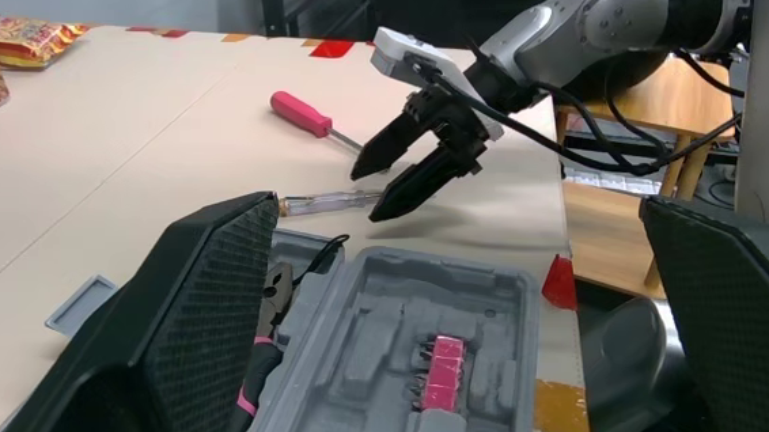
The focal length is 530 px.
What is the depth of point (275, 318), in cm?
31.6
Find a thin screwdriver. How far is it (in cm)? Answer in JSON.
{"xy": [298, 113], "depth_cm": 53.7}
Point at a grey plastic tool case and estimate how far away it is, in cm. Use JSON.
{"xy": [337, 425], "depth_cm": 26.7}
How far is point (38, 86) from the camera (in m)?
0.607
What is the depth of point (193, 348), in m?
0.066
